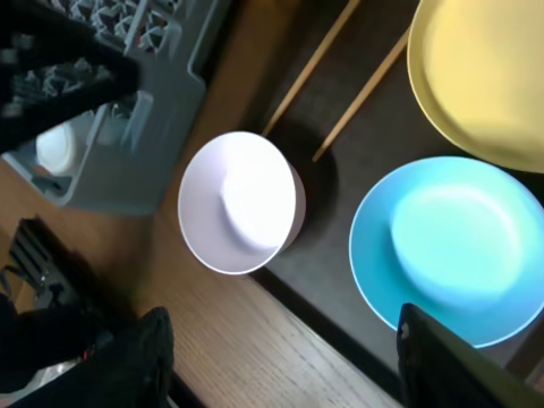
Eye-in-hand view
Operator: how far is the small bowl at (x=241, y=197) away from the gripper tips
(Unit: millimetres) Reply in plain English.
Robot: The straight-line distance between the gripper tips and the small bowl at (x=241, y=197) is 268 mm.
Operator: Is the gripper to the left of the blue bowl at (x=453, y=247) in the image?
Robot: yes
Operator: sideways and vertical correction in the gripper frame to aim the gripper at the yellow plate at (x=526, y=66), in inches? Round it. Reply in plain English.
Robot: To line the gripper up with the yellow plate at (x=526, y=66) in its own frame, it should move 7 in to the right and 2 in up.
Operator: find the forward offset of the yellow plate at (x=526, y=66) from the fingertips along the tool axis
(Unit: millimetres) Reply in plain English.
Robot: The approach depth from the fingertips to the yellow plate at (x=526, y=66) is about 198 mm.
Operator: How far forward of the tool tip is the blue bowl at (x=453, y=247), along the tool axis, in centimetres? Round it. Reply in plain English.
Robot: In the pointing direction, the distance still to close between the jaws and the blue bowl at (x=453, y=247) is 16 cm.
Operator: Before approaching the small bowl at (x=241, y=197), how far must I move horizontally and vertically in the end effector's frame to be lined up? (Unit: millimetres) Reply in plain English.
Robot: In gripper coordinates, pointing the fingers straight at the small bowl at (x=241, y=197) calls for a shift of 36 mm to the left and 73 mm down.
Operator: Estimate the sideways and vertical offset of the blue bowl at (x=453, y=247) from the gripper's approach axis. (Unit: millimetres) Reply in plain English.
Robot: To line the gripper up with the blue bowl at (x=453, y=247) in its own frame, it should move 126 mm to the right and 69 mm down.
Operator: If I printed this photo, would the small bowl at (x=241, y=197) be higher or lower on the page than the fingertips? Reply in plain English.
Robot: The small bowl at (x=241, y=197) is higher in the photo.
